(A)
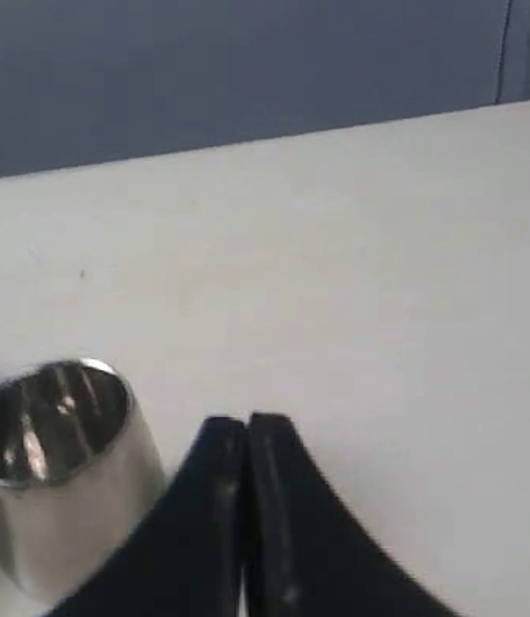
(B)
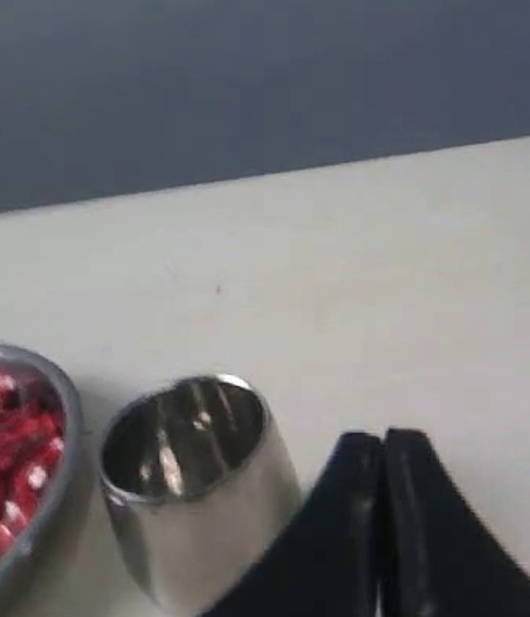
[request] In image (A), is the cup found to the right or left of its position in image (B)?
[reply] left
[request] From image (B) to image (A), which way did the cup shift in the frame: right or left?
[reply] left
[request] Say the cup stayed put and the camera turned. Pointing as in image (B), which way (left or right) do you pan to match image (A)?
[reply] right
